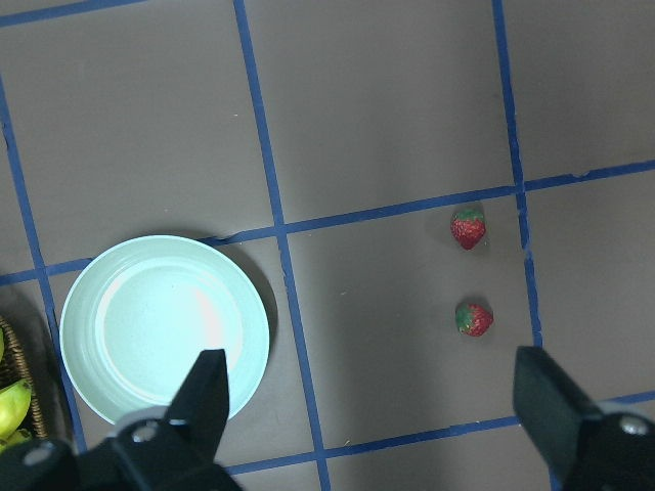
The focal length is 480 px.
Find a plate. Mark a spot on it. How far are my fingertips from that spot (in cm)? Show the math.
Where the fingertips would meet: at (370, 359), depth ≈ 15.9 cm
Plate: at (160, 299), depth ≈ 45.2 cm
Forward = object depth − fingertip depth = 45.2 − 15.9 = 29.3 cm
Right of the fingertips ≈ -17.7 cm
Down from the fingertips ≈ 1.4 cm
Total distance = √(forward² + right² + down²) = √(29.3² + (-17.7)² + 1.4²) = 34.3 cm
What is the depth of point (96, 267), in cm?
43.1
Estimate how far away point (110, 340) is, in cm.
45.2
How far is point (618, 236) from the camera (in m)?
0.47
